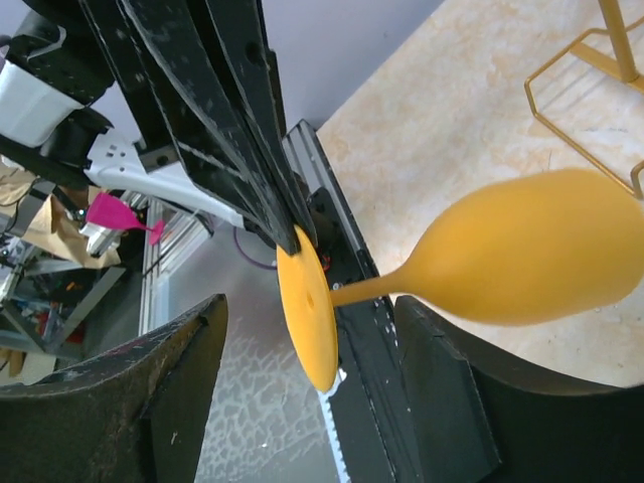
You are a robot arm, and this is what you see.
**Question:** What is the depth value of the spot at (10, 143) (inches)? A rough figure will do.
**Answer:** 16 inches

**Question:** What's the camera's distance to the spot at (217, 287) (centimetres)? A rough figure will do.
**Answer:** 74 centimetres

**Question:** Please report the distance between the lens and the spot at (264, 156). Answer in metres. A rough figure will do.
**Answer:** 0.16 metres

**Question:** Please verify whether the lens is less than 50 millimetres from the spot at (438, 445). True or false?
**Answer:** false

